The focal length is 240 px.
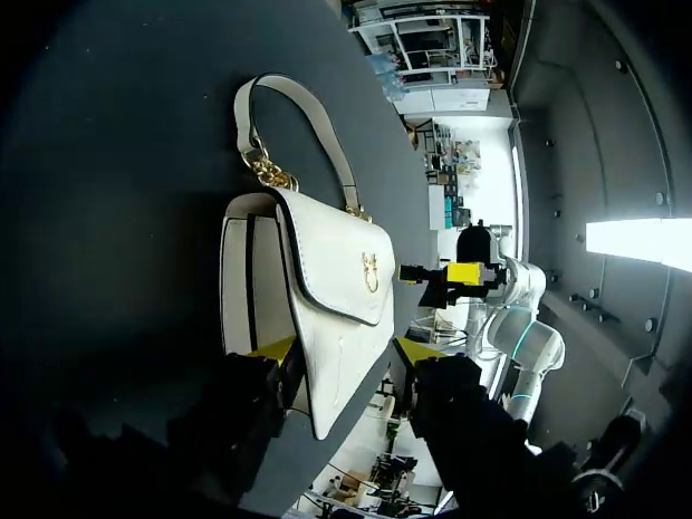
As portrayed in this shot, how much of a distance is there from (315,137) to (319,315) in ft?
0.581

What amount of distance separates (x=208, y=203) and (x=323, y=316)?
9.0 centimetres

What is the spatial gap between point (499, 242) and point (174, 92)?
70.61 inches

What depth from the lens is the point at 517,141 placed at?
3891 millimetres

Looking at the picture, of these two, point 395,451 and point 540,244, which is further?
point 395,451

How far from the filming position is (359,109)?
320mm

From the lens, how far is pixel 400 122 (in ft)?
2.021

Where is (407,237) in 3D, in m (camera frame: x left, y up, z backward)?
(-0.189, 0.068, -0.705)

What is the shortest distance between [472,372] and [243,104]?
0.590ft

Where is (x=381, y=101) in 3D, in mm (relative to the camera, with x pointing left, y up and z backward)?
(-77, 345, -428)

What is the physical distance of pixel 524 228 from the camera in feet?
13.821

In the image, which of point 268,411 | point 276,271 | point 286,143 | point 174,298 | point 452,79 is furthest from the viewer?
point 452,79

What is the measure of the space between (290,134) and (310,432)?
1.008 ft

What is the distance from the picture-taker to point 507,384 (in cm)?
389.9

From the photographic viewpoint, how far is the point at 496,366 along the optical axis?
4065 mm

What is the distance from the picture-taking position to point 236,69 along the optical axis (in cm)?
11.0

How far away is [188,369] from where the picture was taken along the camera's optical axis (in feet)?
0.326

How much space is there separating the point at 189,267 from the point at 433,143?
19.111 feet

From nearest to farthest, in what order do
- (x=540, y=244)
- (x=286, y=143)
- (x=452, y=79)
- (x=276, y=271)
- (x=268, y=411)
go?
(x=268, y=411), (x=276, y=271), (x=286, y=143), (x=452, y=79), (x=540, y=244)

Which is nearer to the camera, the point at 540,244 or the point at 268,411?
the point at 268,411

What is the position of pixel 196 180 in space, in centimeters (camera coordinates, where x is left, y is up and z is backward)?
(8.1, 4.3, -10.5)

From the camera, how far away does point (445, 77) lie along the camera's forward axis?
3072mm

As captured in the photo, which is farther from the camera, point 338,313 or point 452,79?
point 452,79
